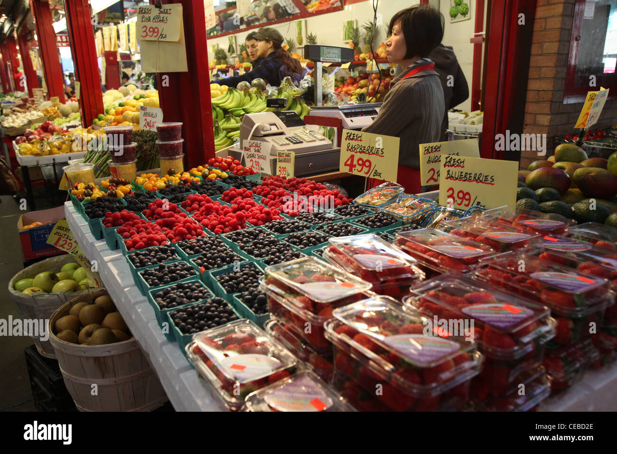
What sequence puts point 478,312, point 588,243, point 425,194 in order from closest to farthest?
point 478,312, point 588,243, point 425,194

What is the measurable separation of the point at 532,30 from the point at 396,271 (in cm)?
251

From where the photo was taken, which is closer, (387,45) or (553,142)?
(387,45)

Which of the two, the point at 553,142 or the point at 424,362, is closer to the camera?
the point at 424,362

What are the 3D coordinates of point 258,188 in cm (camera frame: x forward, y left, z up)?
(272, 32, 24)

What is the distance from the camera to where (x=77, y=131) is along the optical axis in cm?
527

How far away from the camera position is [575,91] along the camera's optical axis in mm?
3617

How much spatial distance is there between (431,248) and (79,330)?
1.90m

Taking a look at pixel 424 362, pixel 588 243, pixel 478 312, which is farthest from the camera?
pixel 588 243

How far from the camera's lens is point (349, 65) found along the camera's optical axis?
7520 mm

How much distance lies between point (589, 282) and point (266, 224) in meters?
1.38

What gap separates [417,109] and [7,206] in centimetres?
711

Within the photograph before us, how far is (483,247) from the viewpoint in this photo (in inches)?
53.3

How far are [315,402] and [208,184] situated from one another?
7.18ft

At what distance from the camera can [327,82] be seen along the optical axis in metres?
5.52

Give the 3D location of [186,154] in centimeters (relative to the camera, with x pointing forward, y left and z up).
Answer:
(358, 102, 61)

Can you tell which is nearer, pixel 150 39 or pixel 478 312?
pixel 478 312

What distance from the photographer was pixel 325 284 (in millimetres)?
1155

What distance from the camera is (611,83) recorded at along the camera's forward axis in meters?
3.99

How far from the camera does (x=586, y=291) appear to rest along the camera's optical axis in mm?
1046

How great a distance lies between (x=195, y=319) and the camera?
1.30m

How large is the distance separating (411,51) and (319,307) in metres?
2.19

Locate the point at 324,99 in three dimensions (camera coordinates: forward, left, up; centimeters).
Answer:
(457, -18, 136)
